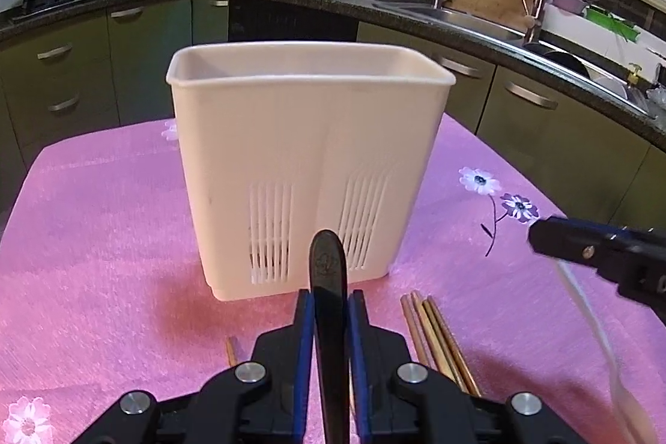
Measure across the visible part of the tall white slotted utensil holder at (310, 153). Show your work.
True size ≈ 13.2 cm
Opposite edges: (184, 178), (433, 142)
Apparent size = √((433 − 184)² + (178 − 142)²) = 252 px
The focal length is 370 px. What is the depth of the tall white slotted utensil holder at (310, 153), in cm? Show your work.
Depth = focal length × true size ÷ apparent size = 370 × 13.2 ÷ 252 = 19.4 cm
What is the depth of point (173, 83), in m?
0.139
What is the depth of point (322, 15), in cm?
99.1
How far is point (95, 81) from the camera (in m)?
1.194
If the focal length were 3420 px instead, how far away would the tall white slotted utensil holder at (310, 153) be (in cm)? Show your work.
Depth = focal length × true size ÷ apparent size = 3420 × 13.2 ÷ 252 = 179.1 cm
